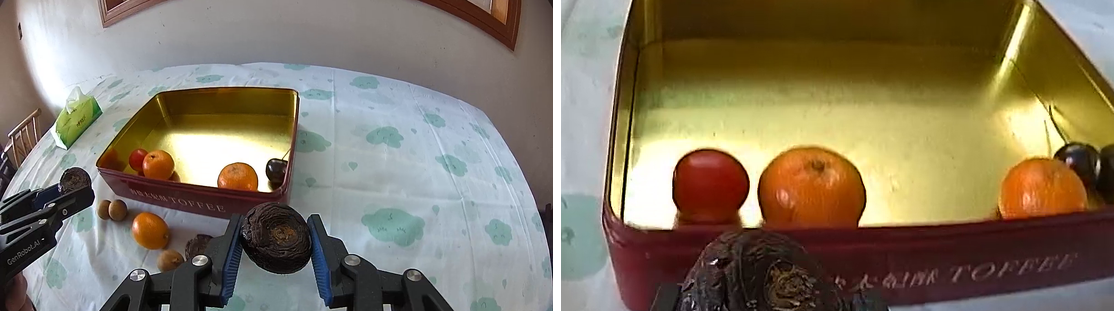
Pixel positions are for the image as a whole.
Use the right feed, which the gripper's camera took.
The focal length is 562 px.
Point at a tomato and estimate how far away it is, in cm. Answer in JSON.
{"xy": [710, 185], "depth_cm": 21.5}
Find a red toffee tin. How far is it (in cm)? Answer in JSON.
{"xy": [893, 269], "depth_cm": 18.8}
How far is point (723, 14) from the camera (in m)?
0.309
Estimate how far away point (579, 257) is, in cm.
21.1
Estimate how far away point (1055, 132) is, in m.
0.297
